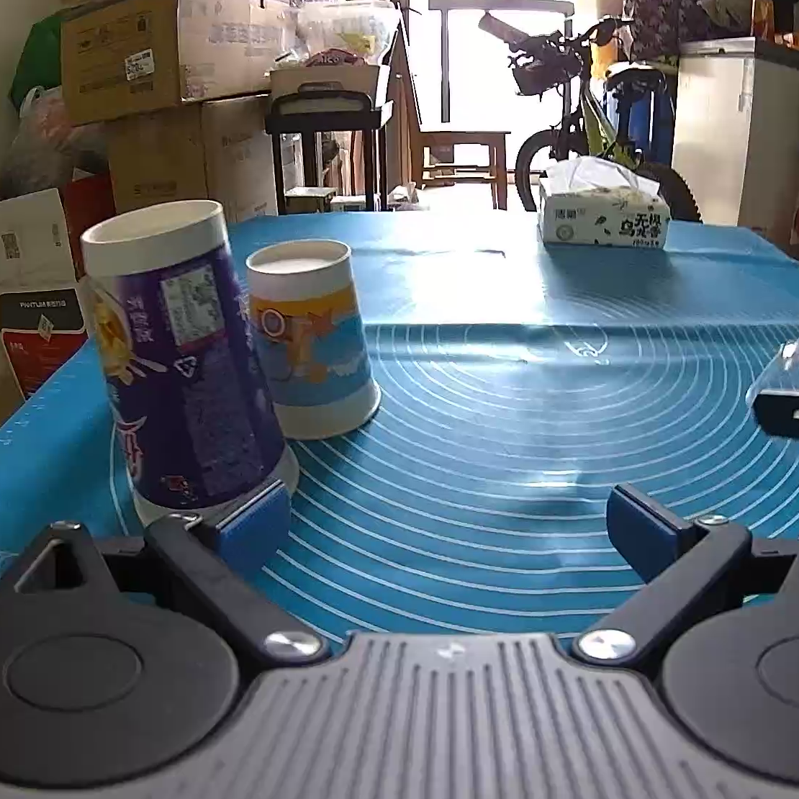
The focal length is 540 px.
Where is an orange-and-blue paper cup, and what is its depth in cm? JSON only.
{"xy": [311, 339], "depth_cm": 23.7}
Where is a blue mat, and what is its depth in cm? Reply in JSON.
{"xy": [488, 409], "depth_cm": 28.0}
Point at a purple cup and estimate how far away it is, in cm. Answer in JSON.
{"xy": [186, 364], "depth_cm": 16.6}
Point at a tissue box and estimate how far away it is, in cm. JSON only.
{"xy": [603, 218], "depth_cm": 51.1}
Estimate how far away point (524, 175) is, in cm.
176.9
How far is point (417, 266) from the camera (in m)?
0.47
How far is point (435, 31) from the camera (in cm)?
262.5
